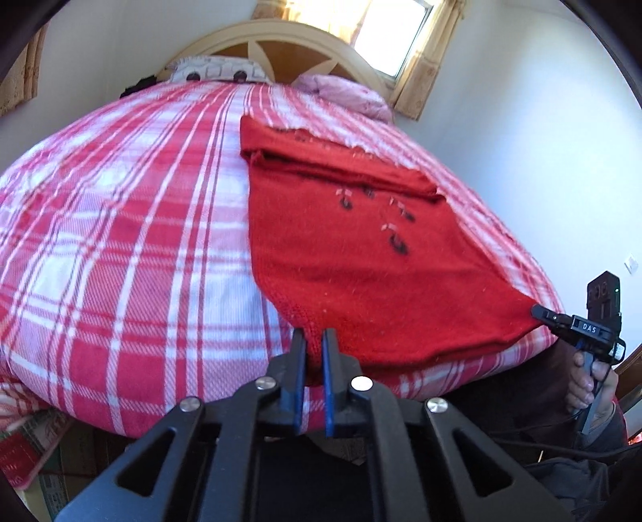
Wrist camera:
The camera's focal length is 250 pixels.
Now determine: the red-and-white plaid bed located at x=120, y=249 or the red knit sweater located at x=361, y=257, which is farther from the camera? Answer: the red knit sweater
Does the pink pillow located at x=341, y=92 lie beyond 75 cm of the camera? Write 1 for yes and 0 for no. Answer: 1
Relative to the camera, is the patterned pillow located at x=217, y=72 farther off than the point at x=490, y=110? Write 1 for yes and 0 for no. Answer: 0
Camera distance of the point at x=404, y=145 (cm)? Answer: The depth is 91.6 cm.
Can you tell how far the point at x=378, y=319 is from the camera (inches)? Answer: I'd say 7.4 in.
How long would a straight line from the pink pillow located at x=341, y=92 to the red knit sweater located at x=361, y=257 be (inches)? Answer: approx 54.8 in
